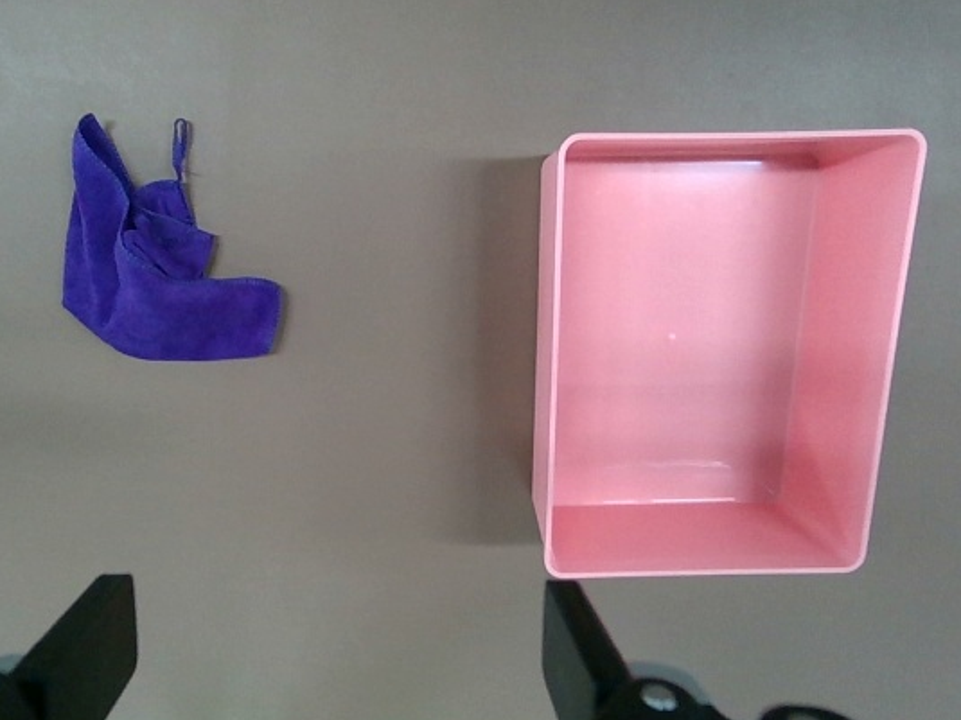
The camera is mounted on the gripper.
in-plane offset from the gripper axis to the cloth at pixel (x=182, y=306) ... 15.3 cm left, then 4.1 cm up
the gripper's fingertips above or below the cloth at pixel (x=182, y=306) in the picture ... below
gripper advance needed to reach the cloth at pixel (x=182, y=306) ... 40.1 cm
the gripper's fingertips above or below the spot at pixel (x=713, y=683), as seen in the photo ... above
